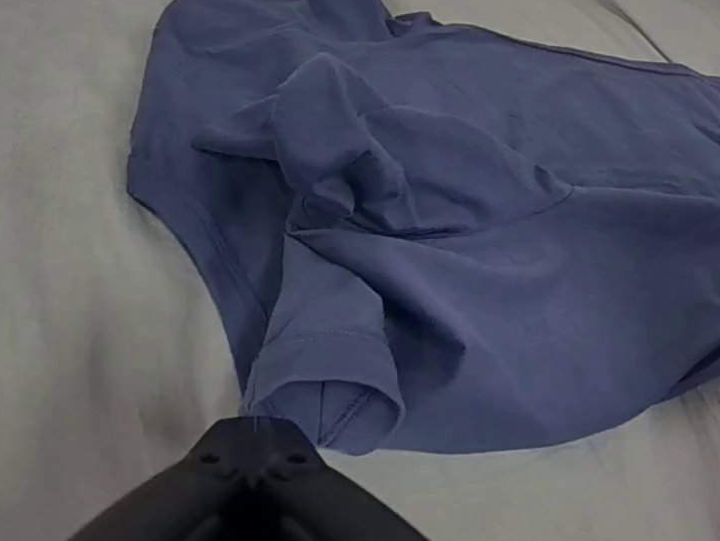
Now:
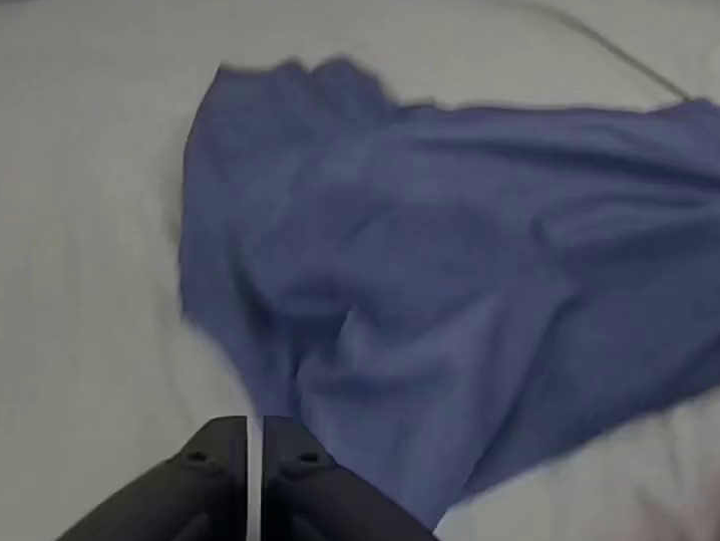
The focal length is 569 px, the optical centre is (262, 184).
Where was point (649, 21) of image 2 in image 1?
[687, 25]
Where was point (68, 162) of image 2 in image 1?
[4, 61]
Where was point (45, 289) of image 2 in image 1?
out of view
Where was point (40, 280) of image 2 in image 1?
out of view
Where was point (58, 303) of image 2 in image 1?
out of view
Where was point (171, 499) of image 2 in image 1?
on the gripper
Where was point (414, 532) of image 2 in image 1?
on the gripper
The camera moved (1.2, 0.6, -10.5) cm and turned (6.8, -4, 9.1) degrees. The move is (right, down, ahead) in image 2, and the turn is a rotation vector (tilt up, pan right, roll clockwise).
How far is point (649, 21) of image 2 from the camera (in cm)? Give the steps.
In image 1: (687, 25)
Lens distortion: too large to triangulate
Depth by eye ≈ 76.2 cm
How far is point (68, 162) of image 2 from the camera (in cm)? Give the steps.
In image 1: (4, 61)
Lens distortion: too large to triangulate
Depth by eye ≈ 47.6 cm
